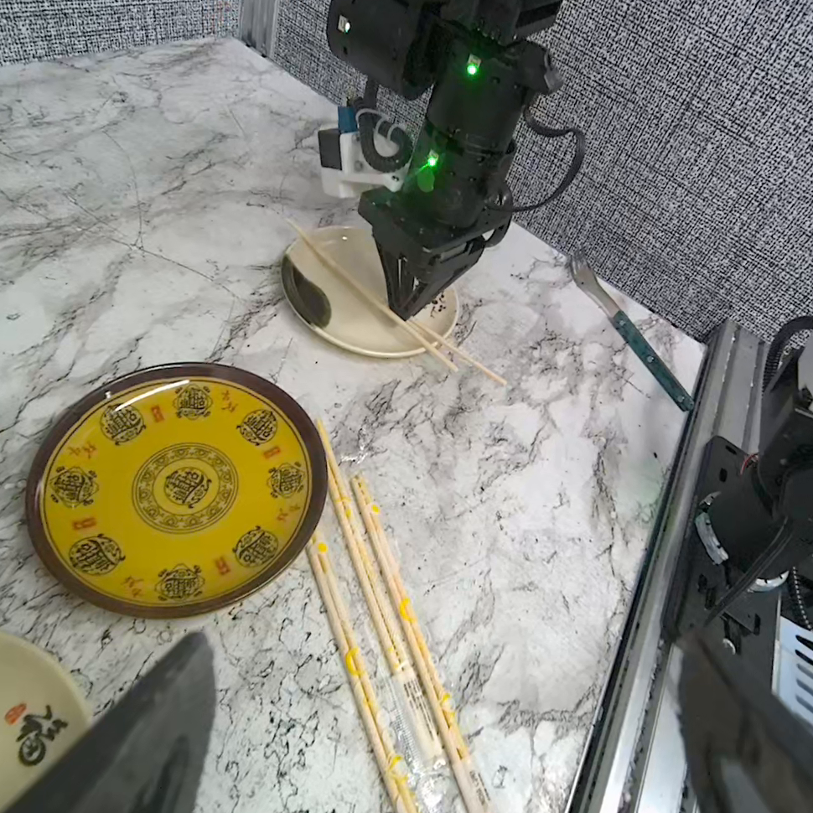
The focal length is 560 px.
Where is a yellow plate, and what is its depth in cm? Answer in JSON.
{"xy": [175, 484], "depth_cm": 31.0}
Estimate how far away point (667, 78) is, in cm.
57.9
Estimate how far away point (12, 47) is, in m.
0.542
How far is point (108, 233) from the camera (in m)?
0.423
